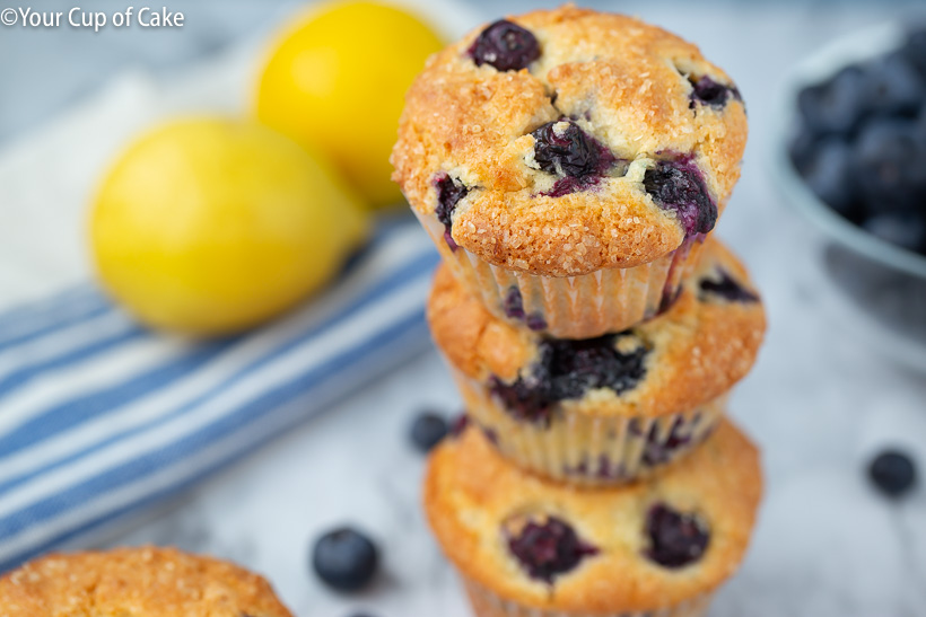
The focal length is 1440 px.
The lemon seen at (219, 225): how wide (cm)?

6.6

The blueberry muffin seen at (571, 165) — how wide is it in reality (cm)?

7.0

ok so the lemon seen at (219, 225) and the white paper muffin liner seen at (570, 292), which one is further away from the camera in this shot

lemon

